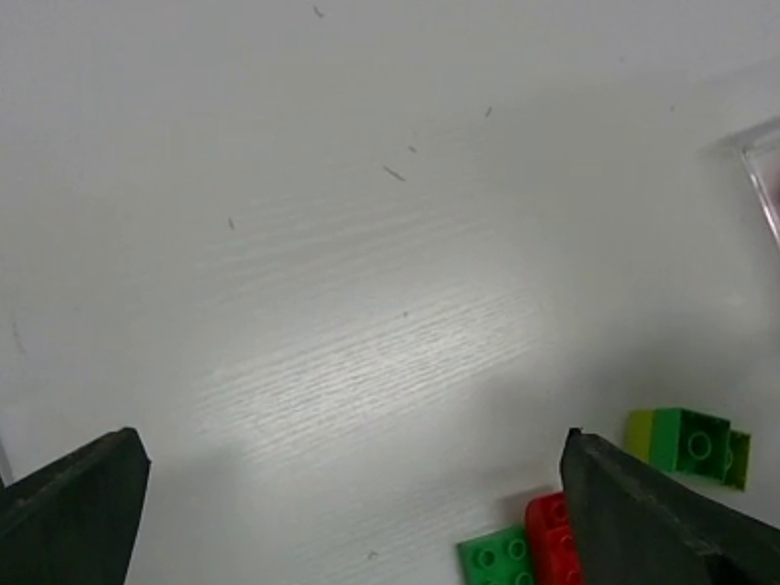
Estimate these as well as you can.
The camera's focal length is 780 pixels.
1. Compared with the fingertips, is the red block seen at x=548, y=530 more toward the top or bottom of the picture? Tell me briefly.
The red block seen at x=548, y=530 is nearer the bottom of the picture than the fingertips.
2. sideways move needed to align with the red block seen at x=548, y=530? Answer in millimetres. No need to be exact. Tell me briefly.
Roughly 82 mm right for the red block seen at x=548, y=530.
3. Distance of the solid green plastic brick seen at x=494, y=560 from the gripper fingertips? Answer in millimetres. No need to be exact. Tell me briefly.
About 239 mm straight-line.
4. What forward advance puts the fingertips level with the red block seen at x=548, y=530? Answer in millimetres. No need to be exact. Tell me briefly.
86 mm from the fingertips.
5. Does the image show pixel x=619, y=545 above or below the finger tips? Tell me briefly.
Pixel x=619, y=545 appears below the finger tips in the image.
